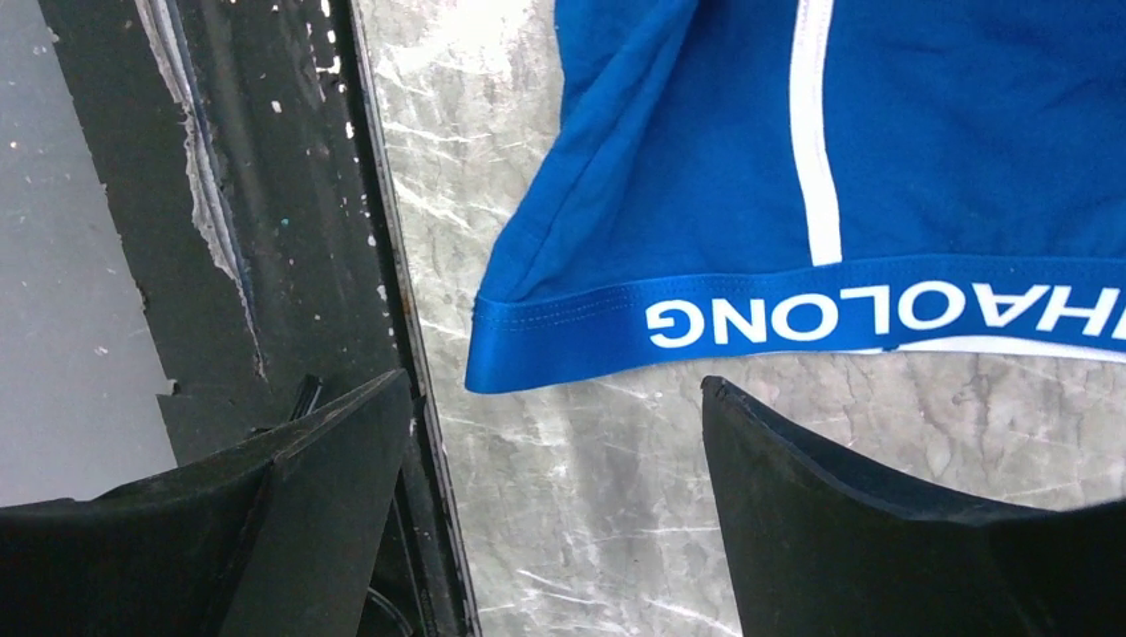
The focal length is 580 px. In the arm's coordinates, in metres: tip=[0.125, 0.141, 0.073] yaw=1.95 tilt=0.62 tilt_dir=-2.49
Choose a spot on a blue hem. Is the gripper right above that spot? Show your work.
Blue hem: pixel (639, 324)
Spot straight below the gripper: (577, 342)
Error right in the image ≈ 0.017 m
Error up in the image ≈ 0.001 m
Image right, in the arm's axes = (cos(yaw), sin(yaw)) = (cos(1.95), sin(1.95)) = (-0.370, 0.929)
Image up, in the arm's axes = (-sin(yaw), cos(yaw)) = (-0.929, -0.370)
Move = error right × image right + error up × image up = 0.017 × (-0.370, 0.929) + 0.001 × (-0.929, -0.370) = (-0.007, 0.015) m
Goal = tip + move = (0.125, 0.141) + (-0.007, 0.015) = (0.118, 0.156) m
Distance to move = √((-0.007)² + 0.015²) = 0.017 m
Lined up (within 0.02 m)? 0.017 < 0.02, so yes
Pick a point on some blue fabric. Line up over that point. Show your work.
Blue fabric: pixel (975, 85)
Spot straight below the gripper: (577, 342)
Error right in the image ≈ 0.112 m
Error up in the image ≈ 0.077 m
Image right, in the arm's axes = (cos(yaw), sin(yaw)) = (cos(1.95), sin(1.95)) = (-0.370, 0.929)
Image up, in the arm's axes = (-sin(yaw), cos(yaw)) = (-0.929, -0.370)
Move = error right × image right + error up × image up = 0.112 × (-0.370, 0.929) + 0.077 × (-0.929, -0.370) = (-0.113, 0.076) m
Goal = tip + move = (0.125, 0.141) + (-0.113, 0.076) = (0.012, 0.217) m
Distance to move = √((-0.113)² + 0.076²) = 0.136 m
Lined up already (within 0.02 m)? 0.136 ≥ 0.02, so no
